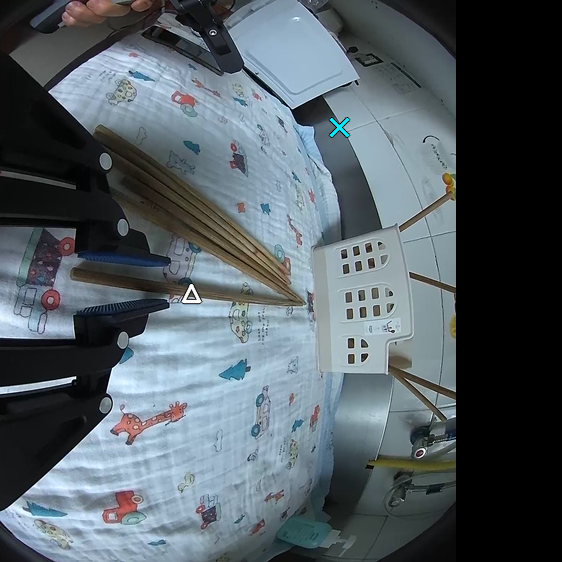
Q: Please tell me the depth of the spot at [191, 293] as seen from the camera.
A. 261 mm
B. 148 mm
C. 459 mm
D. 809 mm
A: B. 148 mm
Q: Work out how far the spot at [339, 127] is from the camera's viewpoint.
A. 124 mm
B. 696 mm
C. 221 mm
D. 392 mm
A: D. 392 mm
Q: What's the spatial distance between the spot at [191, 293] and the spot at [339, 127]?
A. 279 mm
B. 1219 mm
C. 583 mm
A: C. 583 mm
